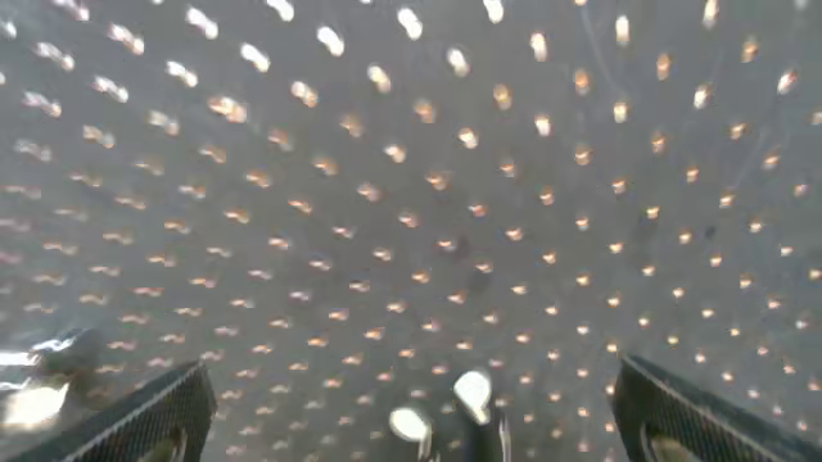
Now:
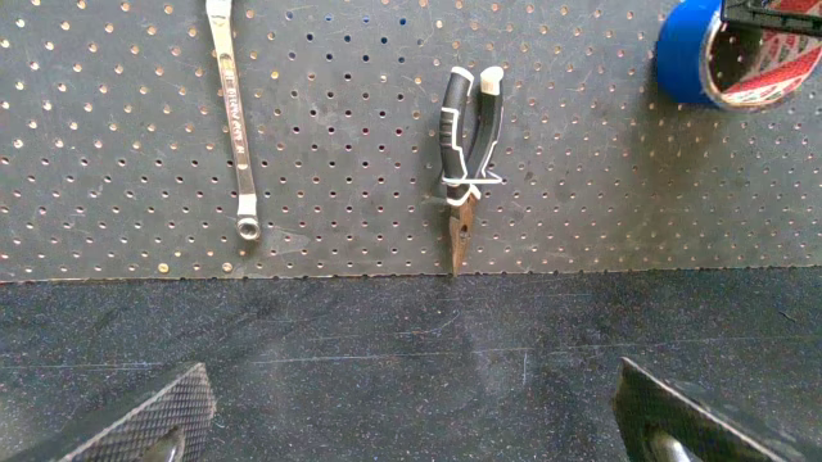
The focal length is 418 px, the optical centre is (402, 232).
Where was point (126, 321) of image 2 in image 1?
out of view
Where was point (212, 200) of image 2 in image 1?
out of view
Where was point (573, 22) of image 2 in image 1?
[606, 290]
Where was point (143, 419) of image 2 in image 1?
on the gripper
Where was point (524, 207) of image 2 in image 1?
out of view
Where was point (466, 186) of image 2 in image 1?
out of view
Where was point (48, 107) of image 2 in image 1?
out of view
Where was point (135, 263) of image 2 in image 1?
out of view
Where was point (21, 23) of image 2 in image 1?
out of view
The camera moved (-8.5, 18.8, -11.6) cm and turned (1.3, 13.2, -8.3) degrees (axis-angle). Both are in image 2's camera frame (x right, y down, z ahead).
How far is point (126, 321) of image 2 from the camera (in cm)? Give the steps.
In image 1: out of view, so can't triangulate
Depth by eye: about 30.9 cm
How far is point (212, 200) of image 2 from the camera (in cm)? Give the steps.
In image 1: out of view, so can't triangulate
Depth by eye: about 32.9 cm
